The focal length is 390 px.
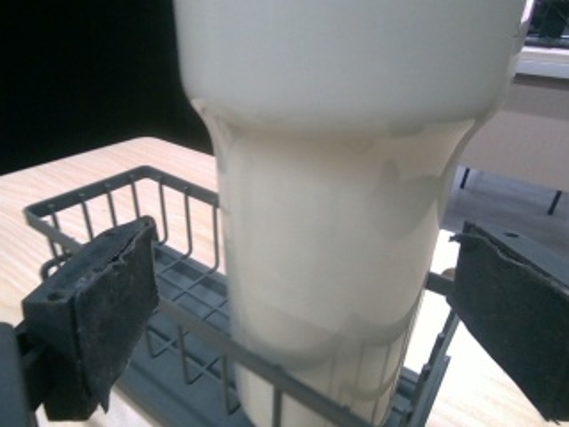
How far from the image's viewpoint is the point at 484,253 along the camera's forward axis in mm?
88

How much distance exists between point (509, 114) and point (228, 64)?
1.498 meters

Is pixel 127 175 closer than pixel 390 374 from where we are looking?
No

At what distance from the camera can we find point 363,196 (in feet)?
0.331

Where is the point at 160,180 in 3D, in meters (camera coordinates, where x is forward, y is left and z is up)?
(0.276, 0.089, 0.024)

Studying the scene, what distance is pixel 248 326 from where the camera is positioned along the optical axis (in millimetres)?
141

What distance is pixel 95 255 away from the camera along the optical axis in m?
0.076

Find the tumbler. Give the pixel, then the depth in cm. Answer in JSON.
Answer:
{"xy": [338, 221], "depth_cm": 10.5}

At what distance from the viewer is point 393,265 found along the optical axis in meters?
0.115

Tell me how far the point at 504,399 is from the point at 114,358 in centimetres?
26.4

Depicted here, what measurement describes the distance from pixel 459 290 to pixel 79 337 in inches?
3.31

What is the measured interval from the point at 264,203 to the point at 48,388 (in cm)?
6.6

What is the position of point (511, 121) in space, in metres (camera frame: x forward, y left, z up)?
(1.345, -0.775, 0.314)

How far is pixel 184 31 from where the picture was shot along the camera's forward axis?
0.102 metres

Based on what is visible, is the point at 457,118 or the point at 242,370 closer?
the point at 457,118

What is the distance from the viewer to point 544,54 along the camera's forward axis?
4.059ft

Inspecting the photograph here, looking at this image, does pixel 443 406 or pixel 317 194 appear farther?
pixel 443 406

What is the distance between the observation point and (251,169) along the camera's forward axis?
10.7cm
